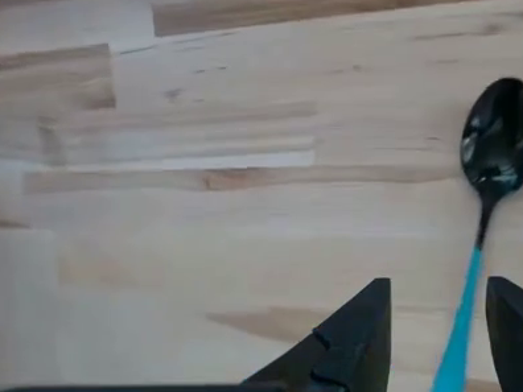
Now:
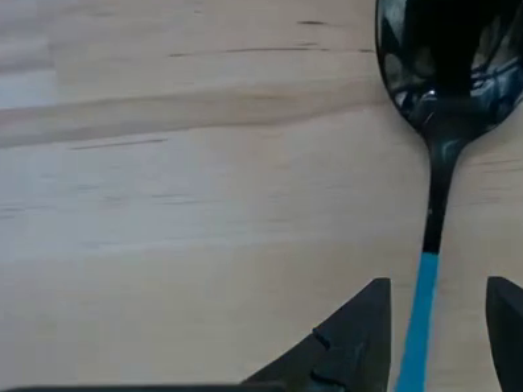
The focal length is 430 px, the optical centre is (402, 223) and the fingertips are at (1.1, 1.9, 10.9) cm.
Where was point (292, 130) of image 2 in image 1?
[417, 186]
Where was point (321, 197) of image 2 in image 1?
[427, 218]
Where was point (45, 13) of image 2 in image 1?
[315, 125]
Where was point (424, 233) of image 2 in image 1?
[475, 239]
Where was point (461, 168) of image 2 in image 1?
[497, 209]
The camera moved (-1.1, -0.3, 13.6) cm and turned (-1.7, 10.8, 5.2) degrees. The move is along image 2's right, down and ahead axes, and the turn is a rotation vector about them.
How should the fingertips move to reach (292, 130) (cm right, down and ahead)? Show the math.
In image 1: (417, 186)
Lens distortion: small
With the camera's turn undone = (417, 186) rotated by (1.7, -10.8, -5.2) degrees = (331, 175)
Parallax in y = 175 − 130 = 45 px
Pixels from centre = 175 − 223 = -48 px
Depth = (focal length × move down − pixels from centre × move ahead) ÷ parallax = (430 × (-0.3) − (-48) × 13.6) ÷ 45 = (-129 − (-652.8)) ÷ 45 = 523.8 ÷ 45 = 11.6 cm
Right of the camera = (x − centre x) × depth ÷ focal length = (292 − 402) × 11.6 ÷ 430 = -3.0 cm
Down from the camera = (y − centre y) × depth ÷ focal length = (130 − 223) × 11.6 ÷ 430 = -2.5 cm
From the fingertips = (right, down, depth) − fingertips = (-3.0, -2.5, 11.6) − (1.1, 1.9, 10.9) = (-4.1, -4.4, 0.7) cm
Would closing now pinch that exact spot? no
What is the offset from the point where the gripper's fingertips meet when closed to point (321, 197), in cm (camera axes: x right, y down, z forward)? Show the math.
In image 1: (427, 218)
Lens distortion: small
With the camera's turn undone = (427, 218) rotated by (1.7, -10.8, -5.2) degrees = (345, 207)
Parallax in x = 345 − 321 = 24 px
Pixels from centre = 345 − 402 = -57 px
Depth = (focal length × move right − pixels from centre × move ahead) ÷ parallax = (430 × (-1.1) − (-57) × 13.6) ÷ 24 = (-473 − (-775.2)) ÷ 24 = 302.2 ÷ 24 = 12.6 cm
Right of the camera = (x − centre x) × depth ÷ focal length = (321 − 402) × 12.6 ÷ 430 = -2.4 cm
Down from the camera = (y − centre y) × depth ÷ focal length = (197 − 223) × 12.6 ÷ 430 = -0.8 cm
From the fingertips = (right, down, depth) − fingertips = (-2.4, -0.8, 12.6) − (1.1, 1.9, 10.9) = (-3.5, -2.7, 1.7) cm
Would closing now pinch that exact spot? no
